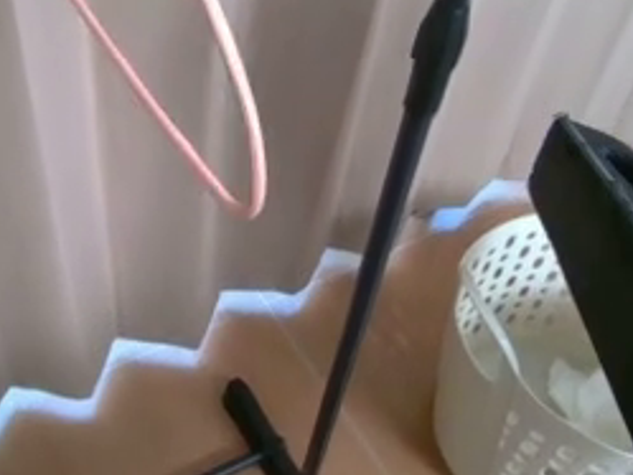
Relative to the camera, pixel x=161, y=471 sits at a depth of 1.234 m.
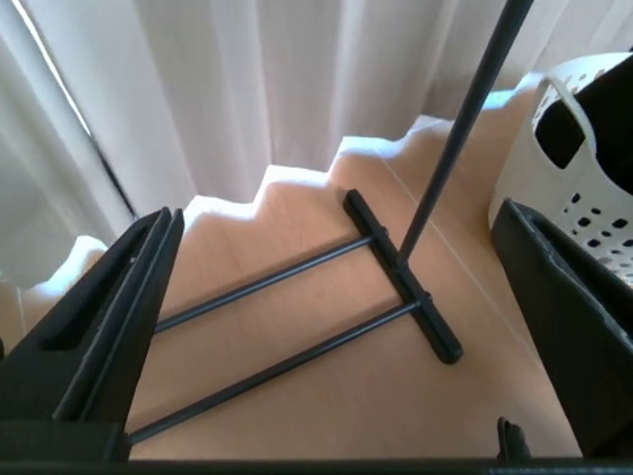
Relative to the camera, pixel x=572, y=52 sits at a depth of 1.157 m.
